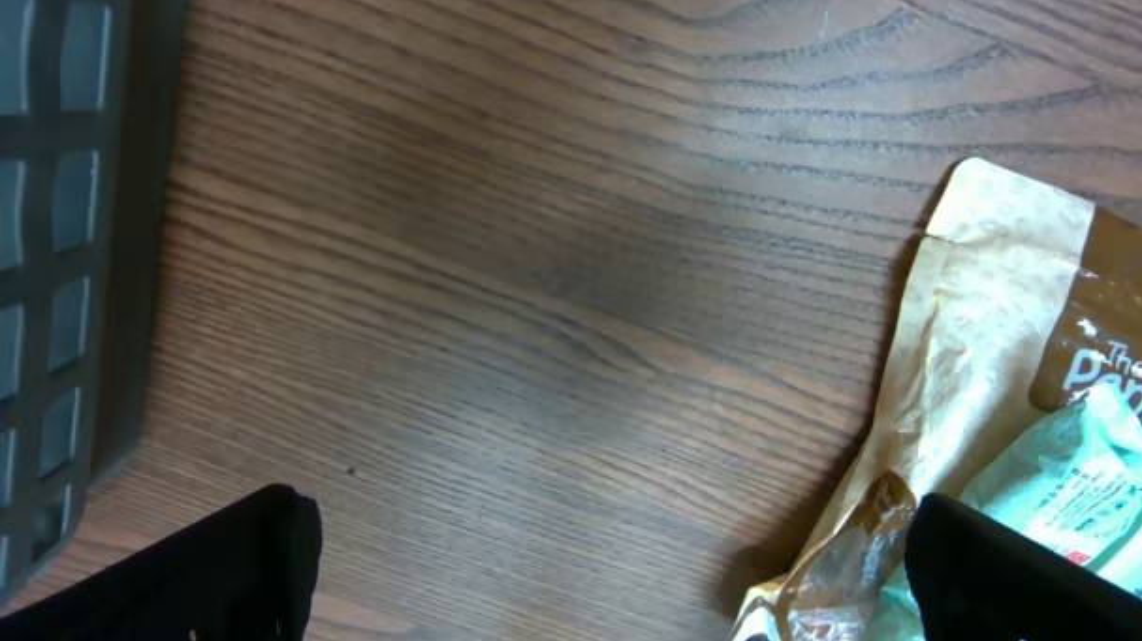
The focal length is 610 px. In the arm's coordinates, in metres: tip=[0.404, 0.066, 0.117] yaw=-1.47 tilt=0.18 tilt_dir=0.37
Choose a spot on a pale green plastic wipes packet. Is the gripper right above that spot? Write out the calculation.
Pale green plastic wipes packet: at (1094, 491)
Spot straight below the gripper: (619, 304)
Error right in the image ≈ 0.125 m
Error up in the image ≈ -0.029 m
Image right, in the arm's axes = (cos(yaw), sin(yaw)) = (cos(-1.47), sin(-1.47)) = (0.101, -0.995)
Image up, in the arm's axes = (-sin(yaw), cos(yaw)) = (0.995, 0.101)
Move = error right × image right + error up × image up = 0.125 × (0.101, -0.995) + (-0.029) × (0.995, 0.101) = (-0.016, -0.127) m
Target = tip + move = (0.404, 0.066) + (-0.016, -0.127) = (0.388, -0.061) m
Length of the move = √((-0.016)² + (-0.127)²) = 0.128 m
Lined up (within 0.02 m)? 0.128 ≥ 0.02, so no
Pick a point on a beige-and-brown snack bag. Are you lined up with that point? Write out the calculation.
Beige-and-brown snack bag: at (1050, 307)
Spot straight below the gripper: (619, 304)
Error right in the image ≈ 0.134 m
Error up in the image ≈ 0.009 m
Image right, in the arm's axes = (cos(yaw), sin(yaw)) = (cos(-1.47), sin(-1.47)) = (0.101, -0.995)
Image up, in the arm's axes = (-sin(yaw), cos(yaw)) = (0.995, 0.101)
Move = error right × image right + error up × image up = 0.134 × (0.101, -0.995) + 0.009 × (0.995, 0.101) = (0.022, -0.132) m
Target = tip + move = (0.404, 0.066) + (0.022, -0.132) = (0.426, -0.066) m
Length of the move = √(0.022² + (-0.132)²) = 0.134 m
Lined up (within 0.02 m)? 0.134 ≥ 0.02, so no
